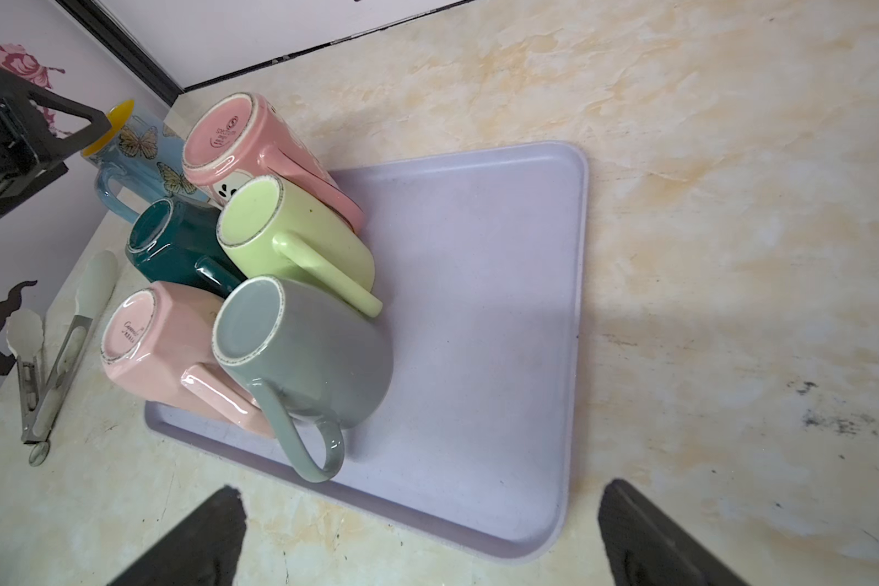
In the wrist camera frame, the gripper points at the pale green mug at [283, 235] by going up.
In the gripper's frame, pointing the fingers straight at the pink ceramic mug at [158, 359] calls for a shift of 16 cm left and 5 cm down.
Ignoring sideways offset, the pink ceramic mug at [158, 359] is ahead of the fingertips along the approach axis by 12 cm.
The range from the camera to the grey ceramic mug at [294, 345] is 21 cm.
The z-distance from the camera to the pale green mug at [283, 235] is 24 cm.
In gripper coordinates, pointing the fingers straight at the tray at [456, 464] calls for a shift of 2 cm right and 11 cm down.
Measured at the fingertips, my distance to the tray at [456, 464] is 15 cm.
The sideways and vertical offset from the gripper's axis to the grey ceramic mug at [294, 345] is 7 cm left and 3 cm down.
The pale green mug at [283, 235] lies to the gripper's left.
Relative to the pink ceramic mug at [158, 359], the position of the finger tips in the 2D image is lower.
